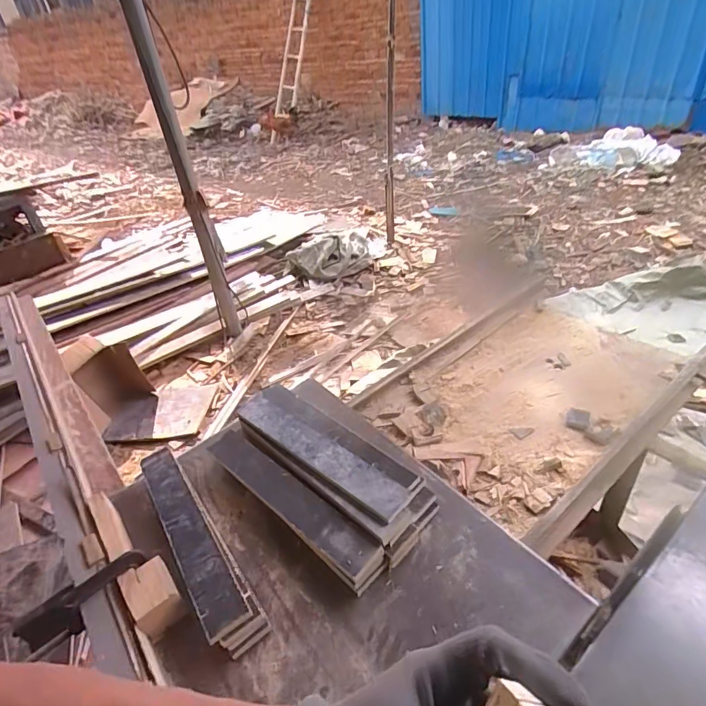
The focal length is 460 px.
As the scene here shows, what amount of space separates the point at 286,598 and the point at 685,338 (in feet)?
8.106

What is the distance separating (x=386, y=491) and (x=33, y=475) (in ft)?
6.173

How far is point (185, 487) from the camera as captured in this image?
848mm

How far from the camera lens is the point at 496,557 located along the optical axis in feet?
2.350

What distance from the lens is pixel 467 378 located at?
1.181 m

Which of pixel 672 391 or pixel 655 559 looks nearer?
pixel 655 559

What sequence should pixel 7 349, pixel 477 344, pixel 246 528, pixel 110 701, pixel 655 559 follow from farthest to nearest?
1. pixel 7 349
2. pixel 477 344
3. pixel 246 528
4. pixel 655 559
5. pixel 110 701

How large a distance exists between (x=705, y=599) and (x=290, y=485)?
63.0 cm

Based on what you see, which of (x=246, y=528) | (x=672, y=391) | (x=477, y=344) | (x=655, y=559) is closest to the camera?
(x=655, y=559)

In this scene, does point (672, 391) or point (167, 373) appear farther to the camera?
point (167, 373)

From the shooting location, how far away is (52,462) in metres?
0.944

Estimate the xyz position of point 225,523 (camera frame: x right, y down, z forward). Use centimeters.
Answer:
(-23.2, 31.1, 84.5)

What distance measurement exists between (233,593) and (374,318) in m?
2.173

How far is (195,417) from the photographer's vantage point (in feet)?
7.030

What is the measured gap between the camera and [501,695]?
22.7 centimetres

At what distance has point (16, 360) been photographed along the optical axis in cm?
209.2

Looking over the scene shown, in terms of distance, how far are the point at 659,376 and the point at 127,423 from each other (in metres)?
2.141

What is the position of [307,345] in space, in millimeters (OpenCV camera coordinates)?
(-254, -40, 2585)

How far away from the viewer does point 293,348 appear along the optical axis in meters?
2.566

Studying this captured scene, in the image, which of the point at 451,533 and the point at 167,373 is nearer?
the point at 451,533

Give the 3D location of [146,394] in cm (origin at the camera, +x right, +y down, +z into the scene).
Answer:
(-101.1, 20.5, 226.8)

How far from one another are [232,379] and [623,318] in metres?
2.155

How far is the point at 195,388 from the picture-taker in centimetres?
233.5
